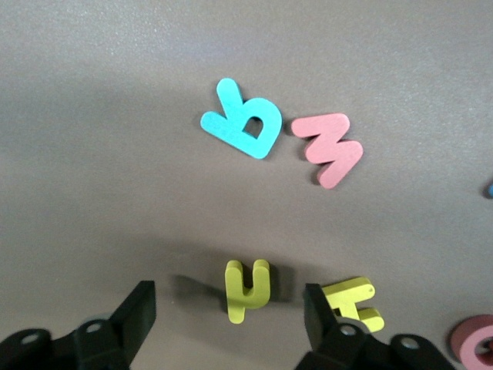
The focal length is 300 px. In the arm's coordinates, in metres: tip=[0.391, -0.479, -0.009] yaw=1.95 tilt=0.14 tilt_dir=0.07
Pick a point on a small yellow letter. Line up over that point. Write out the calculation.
Small yellow letter: pixel (246, 290)
Going straight down, the gripper lands at: (230, 301)
Error right in the picture ≈ 0.010 m
Error up in the picture ≈ 0.009 m
Picture right, in the arm's axes = (cos(yaw), sin(yaw)) = (cos(1.95), sin(1.95)) = (-0.370, 0.929)
Picture up, in the arm's axes = (-sin(yaw), cos(yaw)) = (-0.929, -0.370)
Move = error right × picture right + error up × picture up = 0.010 × (-0.370, 0.929) + 0.009 × (-0.929, -0.370) = (-0.012, 0.006) m
Target = tip + move = (0.391, -0.479) + (-0.012, 0.006) = (0.379, -0.473) m
Length of the move = √((-0.012)² + 0.006²) = 0.013 m
Lined up before the move (within 0.02 m)? 0.013 < 0.02, so yes
